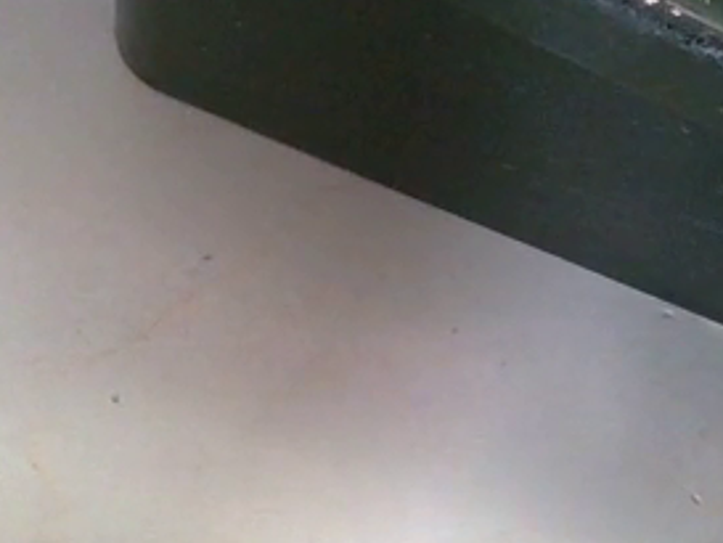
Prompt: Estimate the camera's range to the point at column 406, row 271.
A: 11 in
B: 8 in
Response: B

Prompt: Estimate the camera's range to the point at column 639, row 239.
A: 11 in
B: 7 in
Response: B

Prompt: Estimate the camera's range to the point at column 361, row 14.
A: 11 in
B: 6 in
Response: B

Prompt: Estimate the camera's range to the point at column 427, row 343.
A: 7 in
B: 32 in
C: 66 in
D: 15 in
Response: A

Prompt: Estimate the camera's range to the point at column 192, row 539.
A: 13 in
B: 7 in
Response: B

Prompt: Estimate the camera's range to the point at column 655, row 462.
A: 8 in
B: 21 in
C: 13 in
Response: A

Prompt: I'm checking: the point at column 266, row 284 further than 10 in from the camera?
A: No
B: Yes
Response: A

